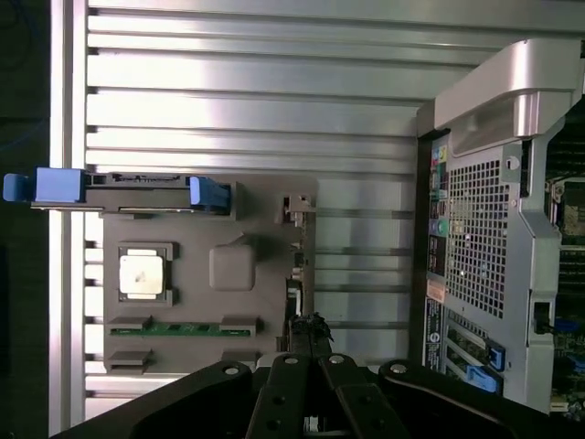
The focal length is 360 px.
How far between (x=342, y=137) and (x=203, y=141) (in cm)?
14.5

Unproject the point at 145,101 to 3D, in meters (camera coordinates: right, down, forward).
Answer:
(-0.152, -0.127, 0.373)

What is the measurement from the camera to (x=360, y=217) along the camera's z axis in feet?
1.255

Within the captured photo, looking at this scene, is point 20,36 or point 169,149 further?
point 20,36

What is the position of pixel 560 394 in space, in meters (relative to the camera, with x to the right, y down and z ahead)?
(0.282, 0.179, 0.374)

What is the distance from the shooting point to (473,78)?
260 mm

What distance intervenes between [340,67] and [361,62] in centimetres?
2.3

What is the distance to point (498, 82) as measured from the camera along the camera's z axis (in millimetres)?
230

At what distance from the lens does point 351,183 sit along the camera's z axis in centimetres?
38.1

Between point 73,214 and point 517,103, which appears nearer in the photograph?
point 517,103

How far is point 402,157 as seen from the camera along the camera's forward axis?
0.382 m

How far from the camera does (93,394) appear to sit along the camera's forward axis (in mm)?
382

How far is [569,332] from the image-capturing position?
1.224 feet

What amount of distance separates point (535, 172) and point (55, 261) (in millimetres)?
436

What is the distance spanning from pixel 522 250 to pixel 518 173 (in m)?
0.049

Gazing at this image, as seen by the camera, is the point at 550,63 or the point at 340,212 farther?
the point at 340,212

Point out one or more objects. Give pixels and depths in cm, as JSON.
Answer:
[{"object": "gpu", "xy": [297, 266], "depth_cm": 31.2}, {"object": "case wall", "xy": [484, 228], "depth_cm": 26.8}]

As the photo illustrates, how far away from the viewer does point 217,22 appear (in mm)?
371
